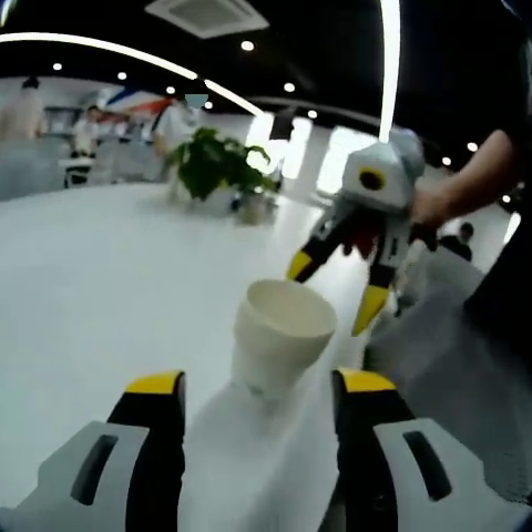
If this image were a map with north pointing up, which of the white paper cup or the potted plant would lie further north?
the potted plant
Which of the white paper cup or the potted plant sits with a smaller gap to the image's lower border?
the white paper cup
